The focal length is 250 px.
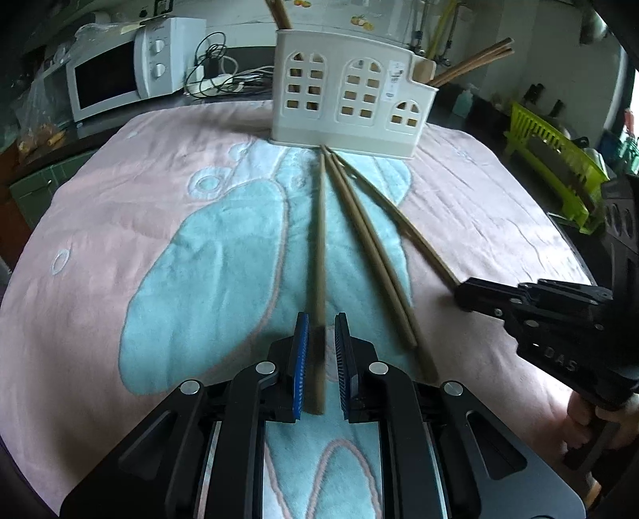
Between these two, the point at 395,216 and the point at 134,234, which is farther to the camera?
the point at 395,216

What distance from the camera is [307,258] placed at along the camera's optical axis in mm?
168

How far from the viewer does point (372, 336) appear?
13.8 centimetres

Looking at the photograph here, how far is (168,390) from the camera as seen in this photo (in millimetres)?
97

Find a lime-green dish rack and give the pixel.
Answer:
(555,159)

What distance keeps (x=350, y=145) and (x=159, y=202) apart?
221mm

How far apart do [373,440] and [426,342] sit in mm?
68

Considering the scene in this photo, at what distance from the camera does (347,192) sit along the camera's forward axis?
0.215m

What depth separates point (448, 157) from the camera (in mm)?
340

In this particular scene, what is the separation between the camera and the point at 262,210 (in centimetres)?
19.2

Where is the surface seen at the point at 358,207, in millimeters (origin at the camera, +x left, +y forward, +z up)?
(-31, 206, 44)

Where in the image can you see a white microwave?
[119,78]

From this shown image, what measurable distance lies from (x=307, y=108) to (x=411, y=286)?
0.219 meters

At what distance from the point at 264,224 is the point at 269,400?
5.45 inches

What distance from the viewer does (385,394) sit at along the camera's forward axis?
63 millimetres

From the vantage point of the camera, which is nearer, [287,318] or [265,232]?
[287,318]

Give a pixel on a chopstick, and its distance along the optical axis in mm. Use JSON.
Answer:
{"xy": [319, 255], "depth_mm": 168}

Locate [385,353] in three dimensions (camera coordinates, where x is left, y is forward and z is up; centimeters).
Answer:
(-3.7, 13.2, -5.5)

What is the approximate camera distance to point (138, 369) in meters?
0.099

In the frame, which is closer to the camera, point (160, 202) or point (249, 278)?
point (249, 278)
